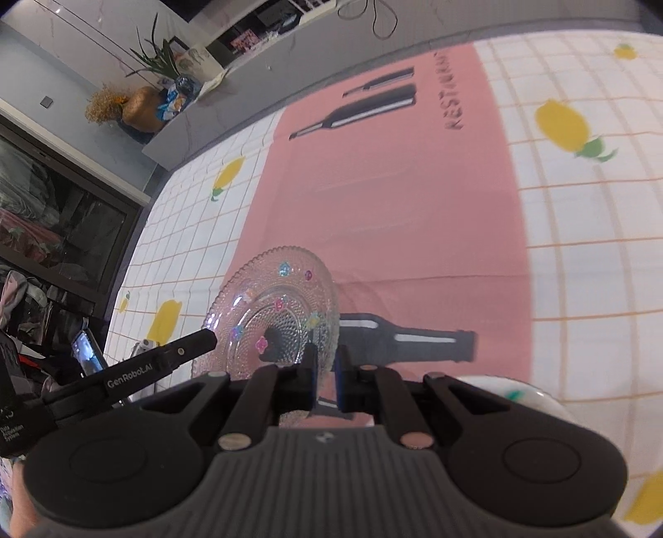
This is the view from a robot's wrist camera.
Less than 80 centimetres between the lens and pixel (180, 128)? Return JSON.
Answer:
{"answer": false}
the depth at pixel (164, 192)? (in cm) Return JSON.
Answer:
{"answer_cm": 63.3}
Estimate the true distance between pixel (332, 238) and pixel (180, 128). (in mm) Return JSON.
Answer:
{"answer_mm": 1946}
